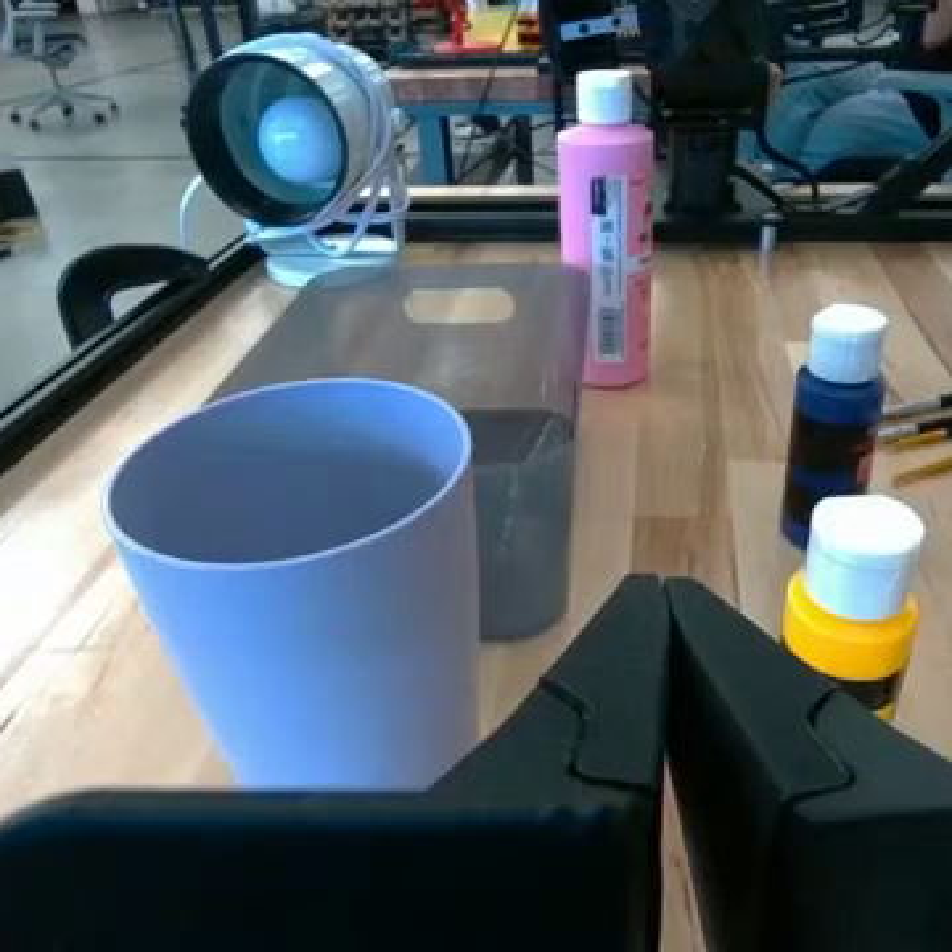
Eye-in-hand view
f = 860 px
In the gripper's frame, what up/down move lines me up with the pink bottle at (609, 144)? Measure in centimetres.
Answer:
Up 7 centimetres.
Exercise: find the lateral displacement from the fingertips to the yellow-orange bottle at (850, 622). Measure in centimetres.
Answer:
Right 5 centimetres.
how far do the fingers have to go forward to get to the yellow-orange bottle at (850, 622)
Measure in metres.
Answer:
About 0.09 metres.
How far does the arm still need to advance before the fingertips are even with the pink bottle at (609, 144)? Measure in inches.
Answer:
About 14 inches.
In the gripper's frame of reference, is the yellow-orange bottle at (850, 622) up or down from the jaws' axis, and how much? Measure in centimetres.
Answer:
Down 5 centimetres.
